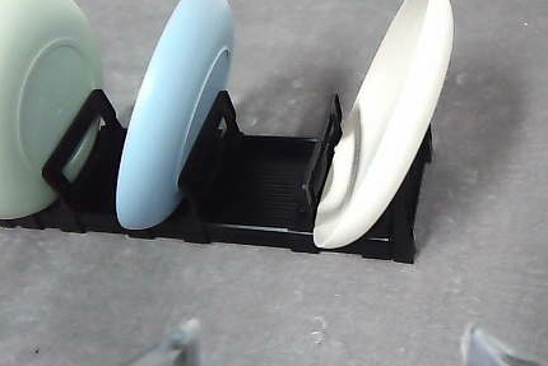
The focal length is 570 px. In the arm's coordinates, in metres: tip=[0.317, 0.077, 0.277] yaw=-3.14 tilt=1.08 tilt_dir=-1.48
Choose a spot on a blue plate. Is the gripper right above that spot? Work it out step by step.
Blue plate: at (187, 72)
Spot straight below the gripper: below the picture
Offset right in the picture ≈ -0.111 m
Offset up in the picture ≈ 0.251 m
Picture right, in the arm's axes = (cos(yaw), sin(yaw)) = (cos(-3.14), sin(-3.14)) = (-1.000, -0.002)
Picture up, in the arm's axes = (-sin(yaw), cos(yaw)) = (0.002, -1.000)
Move = offset right × picture right + offset up × picture up = -0.111 × (-1.000, -0.002) + 0.251 × (0.002, -1.000) = (0.112, -0.251) m
New position = tip + move = (0.317, 0.077) + (0.112, -0.251) = (0.429, -0.174) m
Length of the move = √(0.112² + (-0.251)²) = 0.275 m
Lined up (within 0.02 m)? 0.275 ≥ 0.02, so no
